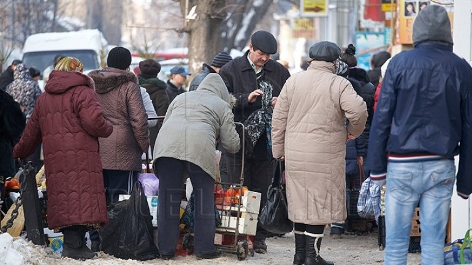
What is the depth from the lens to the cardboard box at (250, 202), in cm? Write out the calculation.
Opposite edges: (252, 191), (249, 212)
Physical span across the view ≈ 19.9 cm
Span in the image = sqrt((252 - 249)^2 + (212 - 191)^2) = 21 px
Focal length ≈ 1720 px
Distance from the camera = focal length * physical span / span in the image = 1720 * 19.9 / 21 = 1629.9 cm
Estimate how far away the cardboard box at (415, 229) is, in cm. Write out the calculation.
Opposite edges: (415, 219), (415, 236)
Physical span across the view ≈ 16.3 cm
Span in the image = 236 - 219 = 17 px
Distance from the camera = focal length * physical span / span in the image = 1720 * 16.3 / 17 = 1649.2 cm
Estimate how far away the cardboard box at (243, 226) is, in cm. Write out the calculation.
Opposite edges: (221, 216), (257, 223)
Physical span across the view ≈ 34.2 cm
Span in the image = sqrt((257 - 221)^2 + (223 - 216)^2) = 37 px
Distance from the camera = focal length * physical span / span in the image = 1720 * 34.2 / 37 = 1589.8 cm
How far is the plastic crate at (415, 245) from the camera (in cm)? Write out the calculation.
Opposite edges: (414, 236), (414, 253)
Physical span across the view ≈ 15.9 cm
Span in the image = 253 - 236 = 17 px
Distance from the camera = focal length * physical span / span in the image = 1720 * 15.9 / 17 = 1608.7 cm
